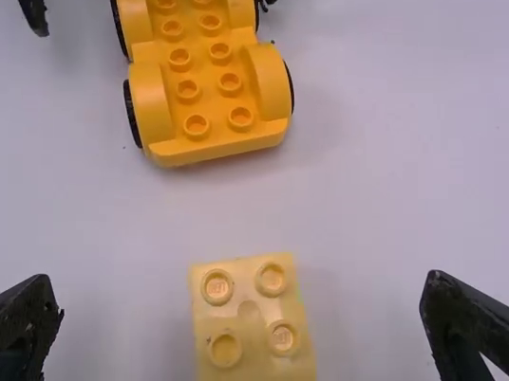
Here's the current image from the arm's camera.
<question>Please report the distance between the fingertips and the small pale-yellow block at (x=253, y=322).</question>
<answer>Distance is 14mm.</answer>
